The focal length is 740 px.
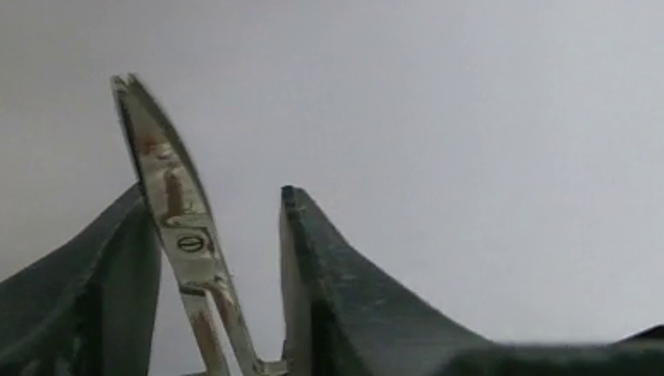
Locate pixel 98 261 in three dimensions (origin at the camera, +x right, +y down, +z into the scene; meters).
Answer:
(-0.031, 0.010, 0.098)

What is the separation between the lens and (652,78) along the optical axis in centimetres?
75.8

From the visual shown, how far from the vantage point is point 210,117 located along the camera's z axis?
0.751 m

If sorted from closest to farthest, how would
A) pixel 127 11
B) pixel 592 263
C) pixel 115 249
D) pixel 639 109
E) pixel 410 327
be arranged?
pixel 410 327 → pixel 115 249 → pixel 127 11 → pixel 639 109 → pixel 592 263

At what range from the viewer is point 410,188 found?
782 millimetres

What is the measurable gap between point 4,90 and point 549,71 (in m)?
0.556

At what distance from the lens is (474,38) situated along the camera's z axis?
0.723 metres

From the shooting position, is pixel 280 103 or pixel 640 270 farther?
pixel 640 270

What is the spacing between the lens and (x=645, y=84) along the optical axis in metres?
0.760

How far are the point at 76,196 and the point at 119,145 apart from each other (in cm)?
8.0

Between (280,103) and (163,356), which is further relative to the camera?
(163,356)

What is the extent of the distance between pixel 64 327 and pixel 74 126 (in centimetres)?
72.6

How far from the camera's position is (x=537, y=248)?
0.819 meters

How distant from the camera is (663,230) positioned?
82.3 cm

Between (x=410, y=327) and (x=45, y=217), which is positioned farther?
(x=45, y=217)

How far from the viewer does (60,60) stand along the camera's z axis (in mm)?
730

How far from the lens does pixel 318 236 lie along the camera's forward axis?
0.373 ft

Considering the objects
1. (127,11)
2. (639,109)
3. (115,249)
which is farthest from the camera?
(639,109)

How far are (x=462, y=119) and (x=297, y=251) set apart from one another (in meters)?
0.666

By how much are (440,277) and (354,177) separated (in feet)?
0.486

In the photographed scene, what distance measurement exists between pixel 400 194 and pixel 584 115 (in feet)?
0.650

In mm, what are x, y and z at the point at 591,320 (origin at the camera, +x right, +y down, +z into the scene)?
(278, 141, 856)

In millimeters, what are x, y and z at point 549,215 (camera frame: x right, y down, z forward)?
(224, 26, 805)
